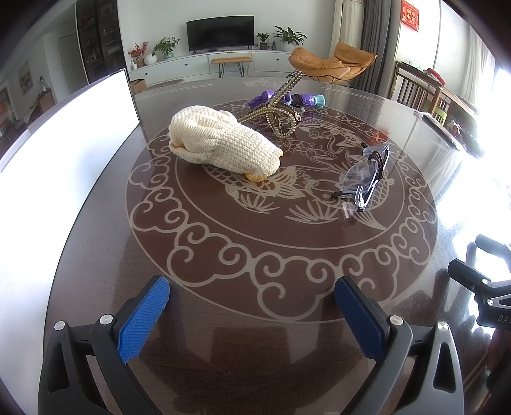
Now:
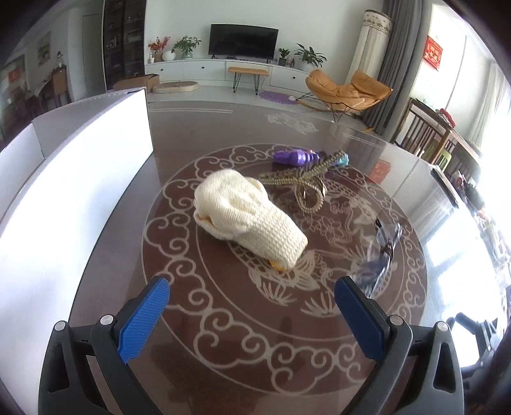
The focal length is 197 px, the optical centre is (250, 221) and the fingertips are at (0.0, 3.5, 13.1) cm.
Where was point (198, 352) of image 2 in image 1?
[171, 271]
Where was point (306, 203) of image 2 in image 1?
[282, 131]
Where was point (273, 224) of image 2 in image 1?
[242, 136]
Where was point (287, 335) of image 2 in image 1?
[272, 244]
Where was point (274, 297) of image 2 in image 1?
[254, 206]
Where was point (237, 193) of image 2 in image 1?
[204, 116]
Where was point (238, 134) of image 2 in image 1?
[217, 97]
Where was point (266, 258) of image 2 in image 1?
[242, 172]
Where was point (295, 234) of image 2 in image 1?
[267, 144]
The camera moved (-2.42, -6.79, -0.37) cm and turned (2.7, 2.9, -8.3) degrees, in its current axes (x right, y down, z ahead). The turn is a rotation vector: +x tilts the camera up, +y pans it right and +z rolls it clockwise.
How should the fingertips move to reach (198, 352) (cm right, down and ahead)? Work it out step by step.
Match in image 1: (171, 271)
Lens distortion: too large to triangulate
Depth by eye: about 12.0 cm
Right of the camera: about -3.9 cm
Down from the camera: about 9.9 cm
Offset = (right, down, depth) - fingertips = (-3.9, 9.9, 12.0) - (0.0, 3.5, 13.1) = (-3.9, 6.4, -1.1) cm
Between the fingers? no
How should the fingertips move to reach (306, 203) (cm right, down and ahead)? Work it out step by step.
Match in image 1: (282, 131)
Lens distortion: too large to triangulate
Depth by eye: about 21.8 cm
Right of the camera = (x - centre x) * depth / focal length = (306 - 250) * 21.8 / 197 = 6.2 cm
Down from the camera = (y - centre y) * depth / focal length = (203 - 221) * 21.8 / 197 = -2.0 cm
Offset = (right, down, depth) - fingertips = (6.2, -2.0, 21.8) - (0.0, 3.5, 13.1) = (6.2, -5.5, 8.7) cm
Between the fingers? no
